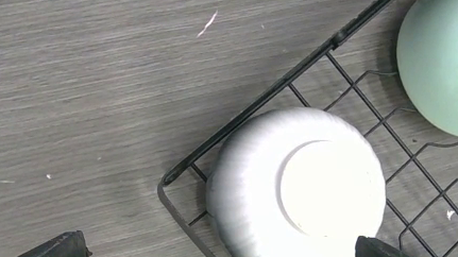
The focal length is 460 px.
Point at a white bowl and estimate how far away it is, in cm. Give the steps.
Position in the image: (297, 185)
Edges: (218, 161), (377, 229)
Span in the image = sqrt((377 - 218)^2 + (229 - 161)^2) = 173 px
Real span ≈ 10.3 cm
Depth = focal length * real span / span in the image = 460 * 10.3 / 173 = 27.4 cm
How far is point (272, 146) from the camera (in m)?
0.265
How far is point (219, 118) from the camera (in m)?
0.341
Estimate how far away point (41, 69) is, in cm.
32.2
